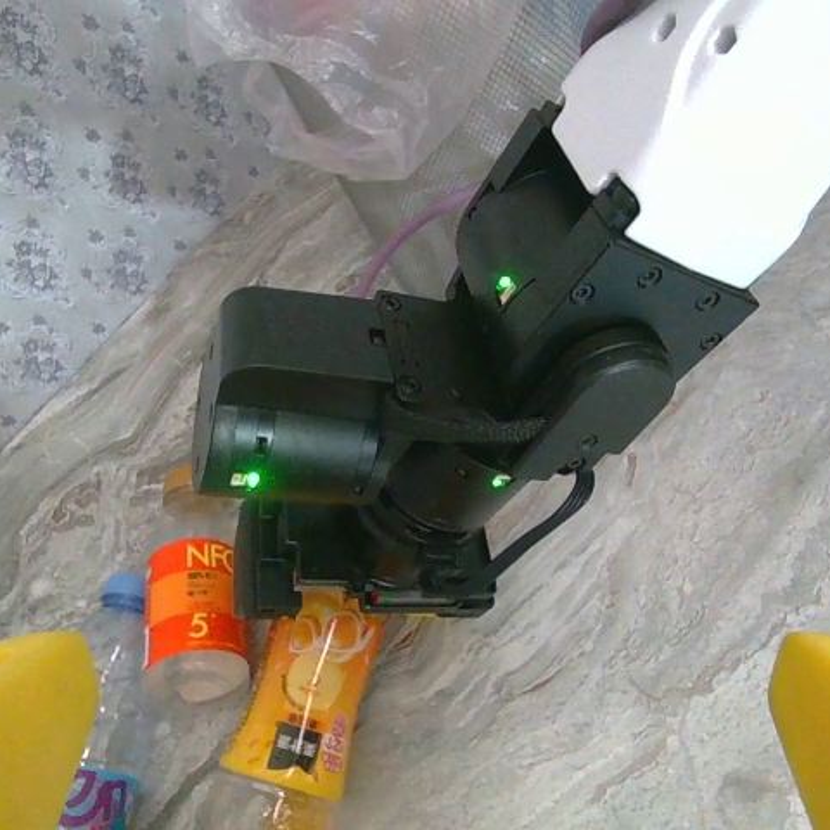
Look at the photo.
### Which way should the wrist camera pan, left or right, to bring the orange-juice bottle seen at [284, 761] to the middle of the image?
Left

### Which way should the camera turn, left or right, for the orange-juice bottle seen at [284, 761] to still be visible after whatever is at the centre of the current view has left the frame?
Left

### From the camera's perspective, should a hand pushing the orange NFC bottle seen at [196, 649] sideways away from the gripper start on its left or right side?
Right

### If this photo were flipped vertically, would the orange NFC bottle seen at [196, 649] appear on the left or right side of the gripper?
Left

